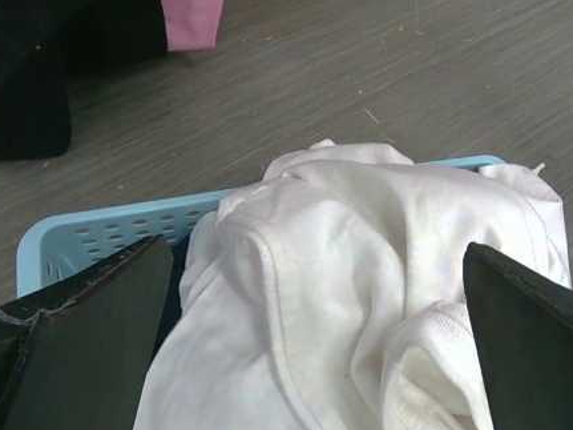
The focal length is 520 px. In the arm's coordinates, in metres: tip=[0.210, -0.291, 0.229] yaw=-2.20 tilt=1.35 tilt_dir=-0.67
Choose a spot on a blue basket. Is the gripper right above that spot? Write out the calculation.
Blue basket: at (64, 244)
Going straight down, the gripper lands at: (285, 301)
Error right in the picture ~ -0.111 m
Error up in the picture ~ 0.050 m
Picture right, in the arm's axes = (cos(yaw), sin(yaw)) = (cos(-2.20), sin(-2.20)) = (-0.589, -0.808)
Picture up, in the arm's axes = (-sin(yaw), cos(yaw)) = (0.808, -0.589)
Move = error right * picture right + error up * picture up = -0.111 * (-0.589, -0.808) + 0.050 * (0.808, -0.589) = (0.106, 0.060) m
Goal = tip + move = (0.210, -0.291) + (0.106, 0.060) = (0.316, -0.231) m
Length of the move = sqrt(0.106**2 + 0.060**2) = 0.122 m
Lined up (within 0.02 m)? 0.122 >= 0.02, so no
